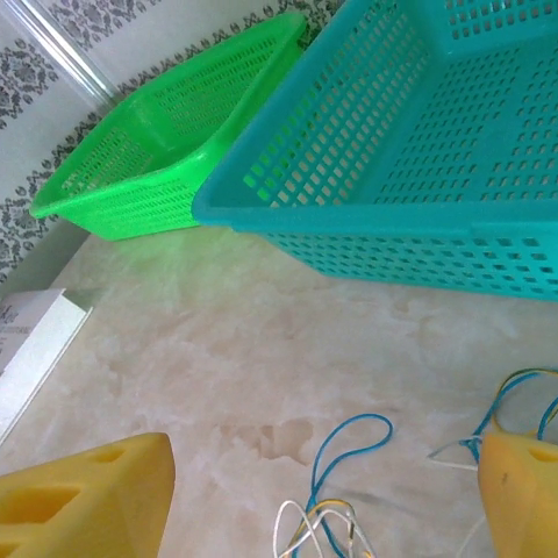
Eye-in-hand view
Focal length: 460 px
To get the tool pointing straight at the teal basket at (480, 145), which way do I go and by how much? A rough figure will do. Don't use digits. Answer: Right by twelve centimetres and up by two centimetres
what's the side-to-side gap from the fingers to the green basket at (129, 183)
A rough figure will do. Don't use digits. Answer: Left by eighteen centimetres
How much more forward travel do the fingers need to be level with the green basket at (129, 183)? A rough figure will do. Don't use digits. Answer: Thirty-five centimetres
In the approach direction, what's the distance between the fingertips and the teal basket at (480, 145)? A rough figure will do. Don't use digits. Answer: Twenty-nine centimetres
